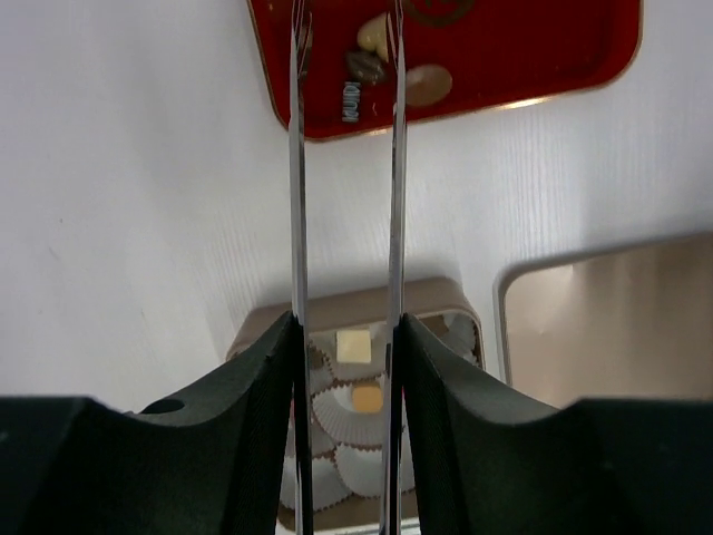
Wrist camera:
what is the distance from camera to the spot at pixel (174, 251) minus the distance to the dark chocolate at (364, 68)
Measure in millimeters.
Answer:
54 millimeters
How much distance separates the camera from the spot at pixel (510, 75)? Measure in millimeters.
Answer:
295 millimeters
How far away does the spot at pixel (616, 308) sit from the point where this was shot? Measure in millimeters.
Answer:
354 millimeters
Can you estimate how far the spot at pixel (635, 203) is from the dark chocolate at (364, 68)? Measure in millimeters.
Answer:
224 millimeters
